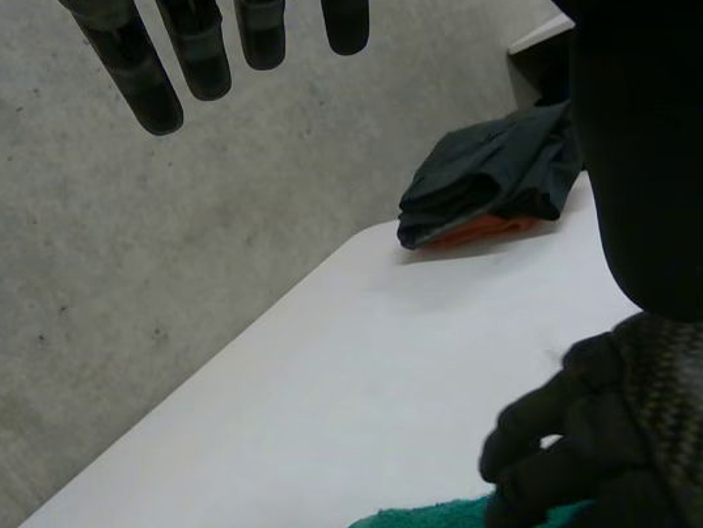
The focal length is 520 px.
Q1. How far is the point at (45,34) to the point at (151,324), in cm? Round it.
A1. 38 centimetres

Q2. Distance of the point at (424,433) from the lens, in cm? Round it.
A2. 37 centimetres

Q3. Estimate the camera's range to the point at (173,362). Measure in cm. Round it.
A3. 70 centimetres

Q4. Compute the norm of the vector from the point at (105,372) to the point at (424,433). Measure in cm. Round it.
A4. 44 centimetres

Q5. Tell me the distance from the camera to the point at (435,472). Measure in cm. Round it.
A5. 33 centimetres

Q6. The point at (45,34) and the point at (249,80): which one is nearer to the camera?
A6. The point at (45,34)

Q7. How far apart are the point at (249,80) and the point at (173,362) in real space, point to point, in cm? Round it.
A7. 47 centimetres

